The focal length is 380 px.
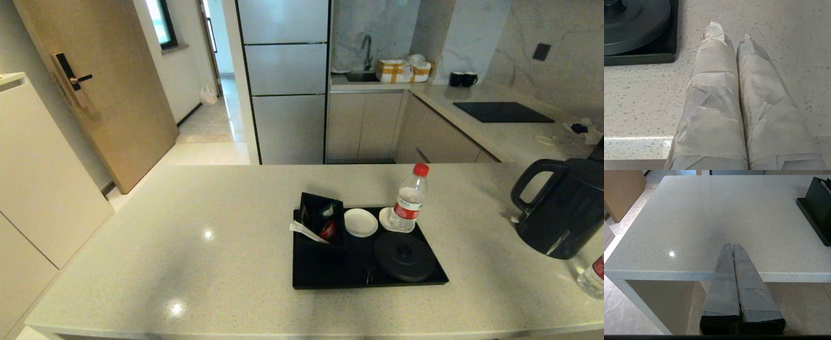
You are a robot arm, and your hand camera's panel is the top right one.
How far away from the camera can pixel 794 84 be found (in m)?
0.383

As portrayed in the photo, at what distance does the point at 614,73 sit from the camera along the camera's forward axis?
0.389 m

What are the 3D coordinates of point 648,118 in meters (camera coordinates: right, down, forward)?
(-0.066, 0.031, 0.352)

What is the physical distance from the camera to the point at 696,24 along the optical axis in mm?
442

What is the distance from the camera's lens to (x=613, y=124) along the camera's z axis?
0.346m

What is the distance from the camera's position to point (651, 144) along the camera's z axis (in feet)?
1.126

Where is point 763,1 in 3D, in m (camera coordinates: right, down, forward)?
(0.057, -0.106, 0.472)

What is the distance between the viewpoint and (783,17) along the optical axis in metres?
0.451

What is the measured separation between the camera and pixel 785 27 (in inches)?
17.26

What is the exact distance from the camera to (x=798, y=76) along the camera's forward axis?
1.277 ft

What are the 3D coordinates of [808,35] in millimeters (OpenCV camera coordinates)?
(103, -57, 431)

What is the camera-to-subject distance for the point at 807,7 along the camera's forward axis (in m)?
0.463
